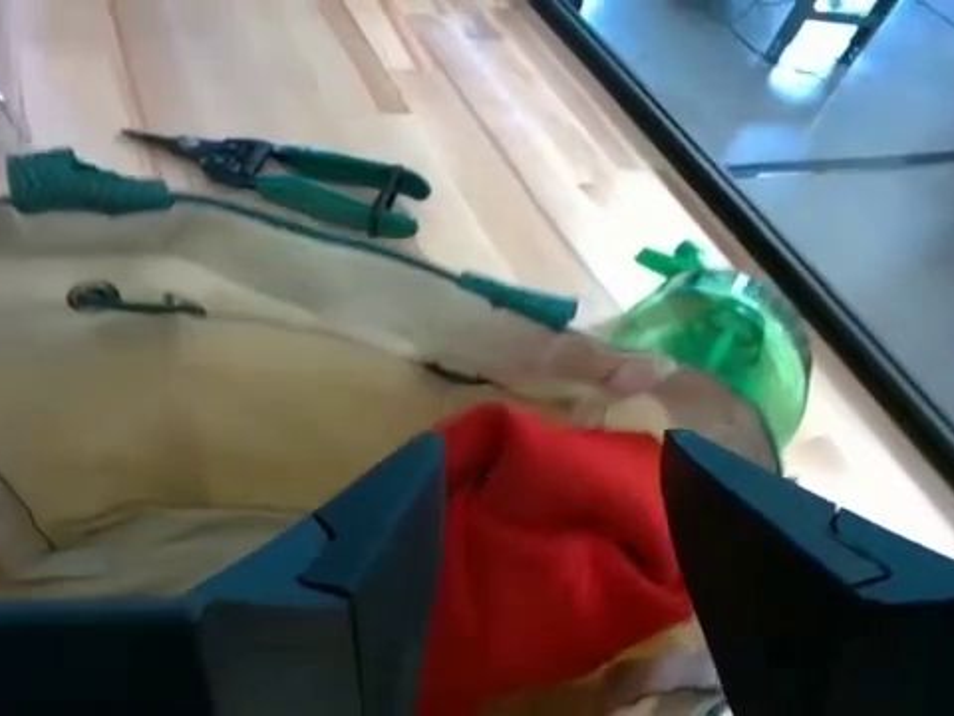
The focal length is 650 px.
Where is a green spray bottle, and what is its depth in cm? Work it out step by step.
Pixel: (714, 319)
Edge pixels: (655, 291), (808, 387)
Size in the image = √((808 - 655)² + (387 - 291)²) = 181 px
True size ≈ 7.5 cm
Depth = focal length · true size / size in the image = 650 · 7.5 / 181 = 26.9 cm
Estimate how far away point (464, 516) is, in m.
0.116
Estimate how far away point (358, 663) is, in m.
0.061
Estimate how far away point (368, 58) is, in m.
0.467
